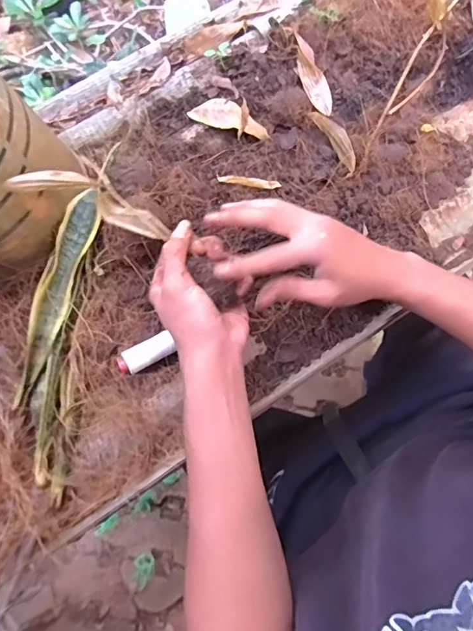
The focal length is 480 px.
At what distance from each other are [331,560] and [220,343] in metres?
0.188

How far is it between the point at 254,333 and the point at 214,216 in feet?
0.409

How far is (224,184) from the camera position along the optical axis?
0.489 metres

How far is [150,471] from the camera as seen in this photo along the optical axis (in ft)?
1.510

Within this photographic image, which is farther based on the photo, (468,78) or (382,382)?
(382,382)

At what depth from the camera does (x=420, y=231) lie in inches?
17.56

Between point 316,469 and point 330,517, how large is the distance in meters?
0.095

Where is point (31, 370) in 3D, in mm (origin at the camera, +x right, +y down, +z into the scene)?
(-173, 44, 463)

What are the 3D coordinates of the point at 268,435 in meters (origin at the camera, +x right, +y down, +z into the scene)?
(0.051, 0.168, 0.723)

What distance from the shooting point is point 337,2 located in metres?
0.490

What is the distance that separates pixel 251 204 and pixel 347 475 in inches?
11.69

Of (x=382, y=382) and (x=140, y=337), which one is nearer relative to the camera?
(x=140, y=337)

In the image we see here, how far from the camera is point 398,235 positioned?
45.0 centimetres

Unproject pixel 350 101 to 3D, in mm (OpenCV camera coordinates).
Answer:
(121, -229, 478)

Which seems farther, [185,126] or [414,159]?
[185,126]

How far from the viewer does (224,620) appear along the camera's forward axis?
0.349 m

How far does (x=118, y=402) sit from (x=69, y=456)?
5.6 centimetres

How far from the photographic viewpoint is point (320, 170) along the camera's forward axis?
47.4 centimetres

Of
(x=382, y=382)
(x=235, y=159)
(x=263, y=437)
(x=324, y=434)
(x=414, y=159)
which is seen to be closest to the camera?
(x=414, y=159)

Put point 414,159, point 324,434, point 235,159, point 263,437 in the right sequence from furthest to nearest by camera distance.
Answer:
point 263,437 → point 324,434 → point 235,159 → point 414,159

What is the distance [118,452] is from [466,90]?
1.655 feet

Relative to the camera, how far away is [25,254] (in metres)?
0.481

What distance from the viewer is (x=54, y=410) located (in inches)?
18.19
